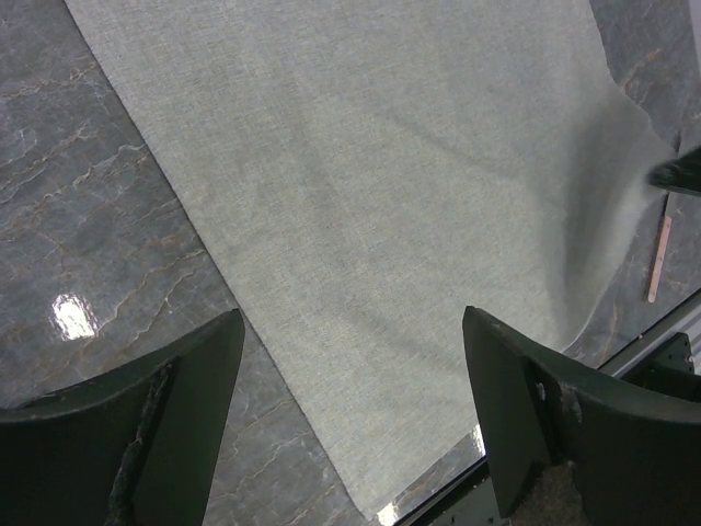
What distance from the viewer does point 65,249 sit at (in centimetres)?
27.3

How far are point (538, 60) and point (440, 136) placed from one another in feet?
0.523

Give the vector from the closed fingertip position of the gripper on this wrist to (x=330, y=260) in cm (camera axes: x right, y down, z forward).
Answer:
(-2.0, -2.2, 20.6)

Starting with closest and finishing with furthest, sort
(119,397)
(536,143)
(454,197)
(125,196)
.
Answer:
(119,397) → (125,196) → (454,197) → (536,143)

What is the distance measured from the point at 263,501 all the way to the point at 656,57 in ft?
2.224

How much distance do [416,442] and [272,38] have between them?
36.8cm

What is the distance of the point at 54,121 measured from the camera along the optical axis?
268 mm

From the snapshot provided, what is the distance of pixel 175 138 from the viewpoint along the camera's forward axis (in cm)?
29.9

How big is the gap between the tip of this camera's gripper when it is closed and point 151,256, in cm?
20.4

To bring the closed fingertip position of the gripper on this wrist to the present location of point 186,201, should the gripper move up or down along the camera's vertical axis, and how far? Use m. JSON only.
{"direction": "up", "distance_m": 0.064}

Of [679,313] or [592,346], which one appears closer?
[592,346]

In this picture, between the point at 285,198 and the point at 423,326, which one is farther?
the point at 423,326

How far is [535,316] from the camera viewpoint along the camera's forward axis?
0.465 meters

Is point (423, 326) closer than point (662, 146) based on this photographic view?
Yes

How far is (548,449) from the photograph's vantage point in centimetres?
8.4

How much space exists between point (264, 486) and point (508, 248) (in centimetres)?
31.8

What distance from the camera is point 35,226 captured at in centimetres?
26.6

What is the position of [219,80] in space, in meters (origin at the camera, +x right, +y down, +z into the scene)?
(-0.100, -0.134, 0.310)

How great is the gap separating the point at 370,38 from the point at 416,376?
301 mm

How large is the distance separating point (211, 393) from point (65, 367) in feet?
0.724

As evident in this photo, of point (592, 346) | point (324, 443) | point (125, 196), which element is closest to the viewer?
point (125, 196)

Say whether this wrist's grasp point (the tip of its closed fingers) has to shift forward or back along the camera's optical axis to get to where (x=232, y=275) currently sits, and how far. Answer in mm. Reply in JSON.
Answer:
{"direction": "forward", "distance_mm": 171}

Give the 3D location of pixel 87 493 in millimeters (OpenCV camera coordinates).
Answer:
(-41, 35, 65)

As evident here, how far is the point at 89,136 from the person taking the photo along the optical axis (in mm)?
276

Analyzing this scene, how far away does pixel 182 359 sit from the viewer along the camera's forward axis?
98 millimetres

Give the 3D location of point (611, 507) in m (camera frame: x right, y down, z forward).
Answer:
(0.040, 0.039, 0.067)

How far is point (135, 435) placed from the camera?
77 millimetres
